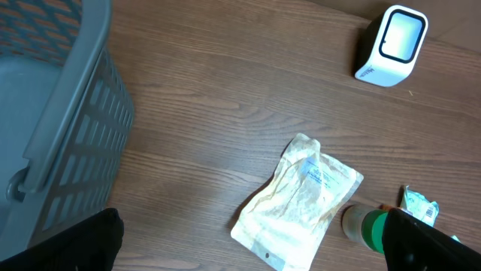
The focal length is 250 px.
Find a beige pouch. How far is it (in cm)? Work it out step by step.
Position in the image: (297, 199)
Endpoints: (268, 185), (327, 227)
Span in the image = √((327 - 268)² + (227 - 185)²) = 72 px
Physical span ≈ 12.2 cm
Distance = focal length × physical span / span in the image = 250 × 12.2 / 72 = 42.4 cm
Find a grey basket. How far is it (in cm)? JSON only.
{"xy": [52, 113], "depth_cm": 15.4}
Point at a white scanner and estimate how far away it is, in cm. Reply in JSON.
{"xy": [391, 45], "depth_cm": 44.0}
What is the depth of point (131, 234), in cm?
39.9
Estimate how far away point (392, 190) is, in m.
0.479
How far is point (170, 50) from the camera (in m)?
0.451
